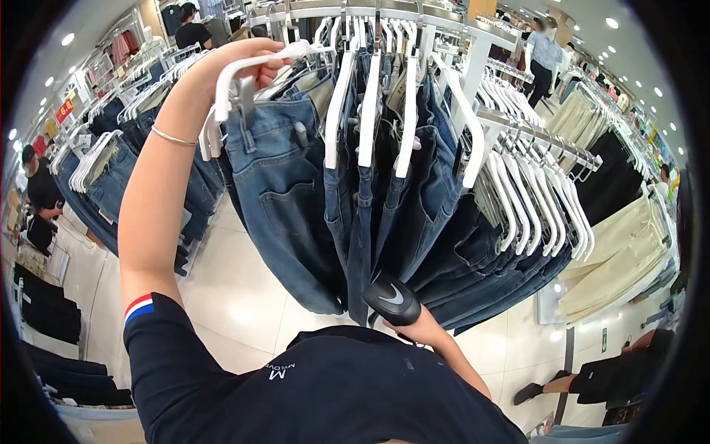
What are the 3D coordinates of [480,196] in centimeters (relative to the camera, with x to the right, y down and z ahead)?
(29.0, -5.1, 43.3)

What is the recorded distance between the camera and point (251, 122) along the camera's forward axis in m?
0.221

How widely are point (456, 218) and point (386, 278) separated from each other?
0.289 metres

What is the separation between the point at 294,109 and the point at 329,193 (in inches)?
5.00

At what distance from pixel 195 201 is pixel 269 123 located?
1.350 meters

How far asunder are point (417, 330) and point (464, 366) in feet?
0.419

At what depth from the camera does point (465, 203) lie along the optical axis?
528mm

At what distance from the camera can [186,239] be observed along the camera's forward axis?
1255mm

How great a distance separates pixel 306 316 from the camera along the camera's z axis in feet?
4.181

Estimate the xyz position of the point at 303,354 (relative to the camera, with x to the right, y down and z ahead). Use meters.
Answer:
(-0.060, 0.183, 0.267)

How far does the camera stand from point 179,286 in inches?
51.04

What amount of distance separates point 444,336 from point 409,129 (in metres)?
0.340

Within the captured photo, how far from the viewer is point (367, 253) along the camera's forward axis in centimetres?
39.2

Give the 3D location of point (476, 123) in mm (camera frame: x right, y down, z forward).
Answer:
(142, -106, 205)

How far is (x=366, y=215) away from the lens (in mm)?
314

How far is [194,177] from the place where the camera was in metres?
1.201

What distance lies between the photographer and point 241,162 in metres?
0.234
